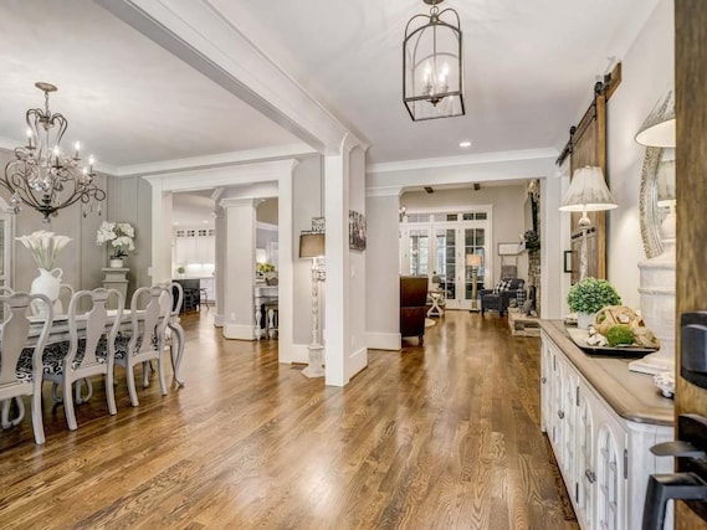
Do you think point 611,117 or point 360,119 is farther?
point 360,119

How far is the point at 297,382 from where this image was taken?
422cm

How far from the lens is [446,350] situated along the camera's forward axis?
5.76 metres

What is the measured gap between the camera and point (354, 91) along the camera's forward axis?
3.44 metres

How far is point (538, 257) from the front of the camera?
7719 mm

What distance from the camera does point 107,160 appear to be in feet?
18.5

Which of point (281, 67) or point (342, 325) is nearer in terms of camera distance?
point (281, 67)

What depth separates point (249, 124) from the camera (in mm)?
4216

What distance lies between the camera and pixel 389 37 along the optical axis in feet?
8.72

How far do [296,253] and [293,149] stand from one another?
1253mm

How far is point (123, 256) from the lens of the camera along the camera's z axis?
6029 millimetres

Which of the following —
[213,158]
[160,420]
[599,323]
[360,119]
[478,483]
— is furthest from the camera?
[213,158]

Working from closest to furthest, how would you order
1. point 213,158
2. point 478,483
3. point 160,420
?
point 478,483
point 160,420
point 213,158

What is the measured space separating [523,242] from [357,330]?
5693 millimetres

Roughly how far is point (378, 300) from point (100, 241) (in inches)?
155

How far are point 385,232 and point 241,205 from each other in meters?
2.65

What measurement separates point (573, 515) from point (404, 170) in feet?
14.9

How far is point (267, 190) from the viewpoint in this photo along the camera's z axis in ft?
22.6

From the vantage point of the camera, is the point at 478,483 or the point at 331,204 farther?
the point at 331,204

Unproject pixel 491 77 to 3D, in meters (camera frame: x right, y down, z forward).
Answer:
(1.07, -1.45, 3.26)

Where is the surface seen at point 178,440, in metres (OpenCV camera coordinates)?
(-1.18, 1.18, 2.83)

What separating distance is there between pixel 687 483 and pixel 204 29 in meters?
2.59

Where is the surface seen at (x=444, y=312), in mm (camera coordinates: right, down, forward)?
(2163, 1124, 10047)
